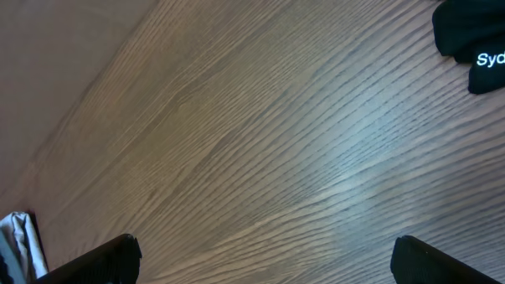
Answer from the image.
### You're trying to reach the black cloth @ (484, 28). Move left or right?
Right.

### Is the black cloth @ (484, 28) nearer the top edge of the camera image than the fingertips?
Yes.

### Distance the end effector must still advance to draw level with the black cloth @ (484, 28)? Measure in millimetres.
155 mm.

